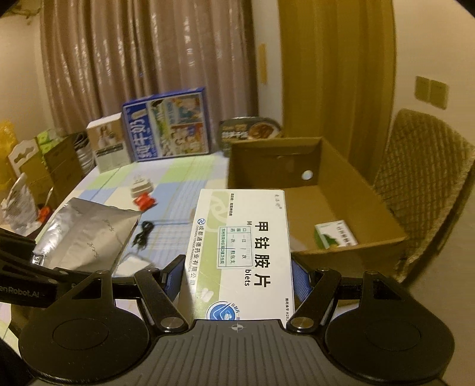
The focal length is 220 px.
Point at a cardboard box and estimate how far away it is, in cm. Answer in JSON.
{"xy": [341, 204], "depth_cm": 40.1}
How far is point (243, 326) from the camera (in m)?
0.058
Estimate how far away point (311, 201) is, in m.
0.488
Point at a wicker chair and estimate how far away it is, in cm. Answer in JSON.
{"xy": [424, 184], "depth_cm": 53.0}
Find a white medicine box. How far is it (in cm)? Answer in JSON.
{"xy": [243, 252], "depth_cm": 13.2}
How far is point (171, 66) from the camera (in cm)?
131.7
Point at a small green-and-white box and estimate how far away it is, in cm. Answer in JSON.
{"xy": [335, 234], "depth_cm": 35.1}
